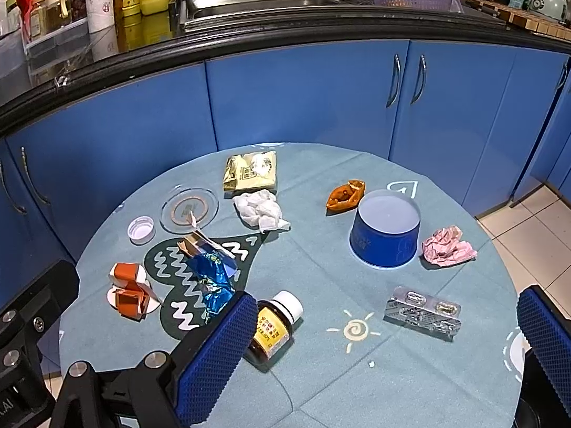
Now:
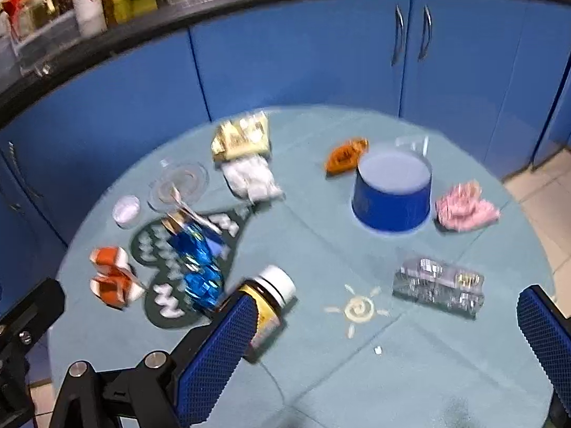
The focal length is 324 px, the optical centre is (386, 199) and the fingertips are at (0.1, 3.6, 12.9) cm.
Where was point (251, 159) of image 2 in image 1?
[260, 192]
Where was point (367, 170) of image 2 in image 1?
[365, 212]
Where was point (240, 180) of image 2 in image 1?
[250, 211]
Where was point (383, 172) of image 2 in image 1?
[379, 214]
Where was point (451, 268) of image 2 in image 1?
[433, 299]
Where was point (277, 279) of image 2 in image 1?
[289, 302]
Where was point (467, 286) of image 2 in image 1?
[446, 314]
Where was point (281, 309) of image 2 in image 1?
[292, 328]
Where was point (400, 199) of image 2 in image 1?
[392, 239]
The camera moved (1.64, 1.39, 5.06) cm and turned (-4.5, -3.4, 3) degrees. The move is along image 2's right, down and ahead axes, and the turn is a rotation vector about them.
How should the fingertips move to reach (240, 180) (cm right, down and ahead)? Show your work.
Match in image 1: (250, 211)
Lens distortion: too large to triangulate
Estimated depth ≈ 31.9 cm
Right of the camera ≈ -15.5 cm
Down from the camera ≈ -2.1 cm
From the fingertips = (right, down, depth) − fingertips = (-15.5, -2.1, 31.9) − (0.1, 3.6, 12.9) = (-15.6, -5.7, 19.0) cm
If I closed now, would that point be between the fingertips? no
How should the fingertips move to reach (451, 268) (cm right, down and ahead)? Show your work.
Match in image 1: (433, 299)
Lens distortion: small
Corrected for the turn = (433, 299) rotated by (4.5, 3.4, -3) degrees = (456, 270)
Disparity in x = 456 − 451 = 5 px, too small to triangulate
Estimated depth ≈ 26.4 cm
Right of the camera ≈ 5.4 cm
Down from the camera ≈ 5.8 cm
From the fingertips = (right, down, depth) − fingertips = (5.4, 5.8, 26.4) − (0.1, 3.6, 12.9) = (5.3, 2.2, 13.5) cm
If I closed now, would that point be between the fingertips? no
